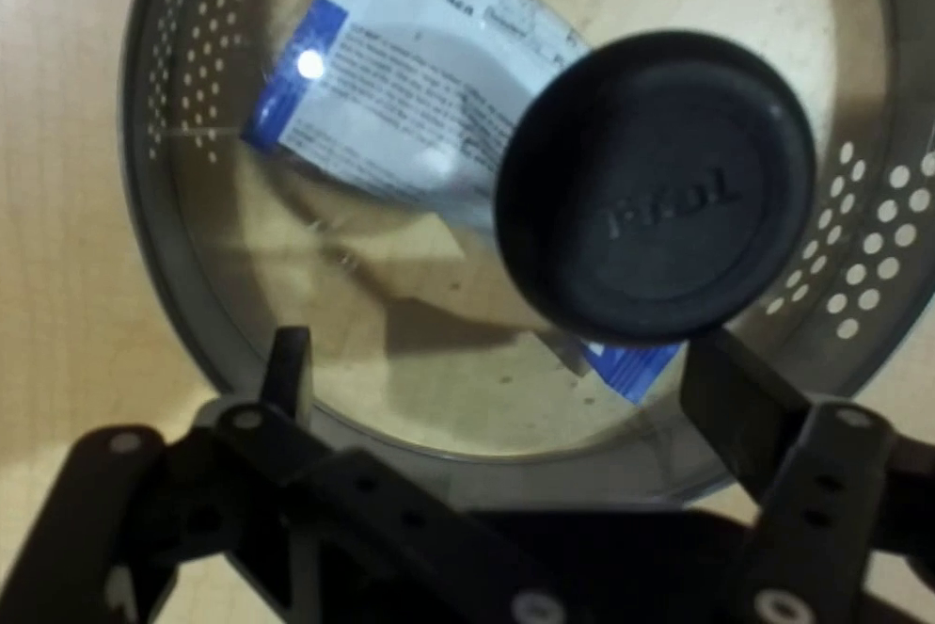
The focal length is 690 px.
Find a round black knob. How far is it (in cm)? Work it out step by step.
Pixel: (657, 180)
Edges: (595, 339), (715, 39)
Size in the image = sqrt((715 - 595)^2 + (339 - 39)^2) = 323 px
Actual size: about 5.7 cm
Depth = focal length * actual size / size in the image = 690 * 5.7 / 323 = 12.2 cm
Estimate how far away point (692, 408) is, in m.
0.158
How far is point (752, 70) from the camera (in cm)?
11.6
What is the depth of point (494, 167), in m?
0.172
